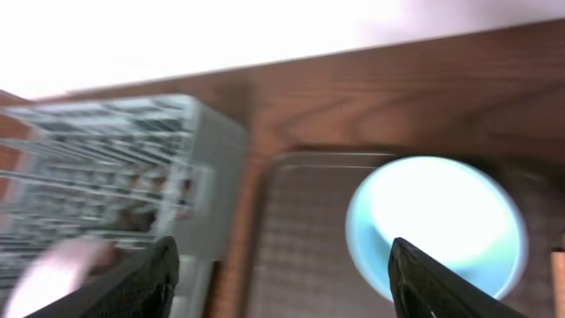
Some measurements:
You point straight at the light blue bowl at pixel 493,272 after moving 0.156 m to the right and 0.091 m down.
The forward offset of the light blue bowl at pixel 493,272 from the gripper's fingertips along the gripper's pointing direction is 0.083 m.
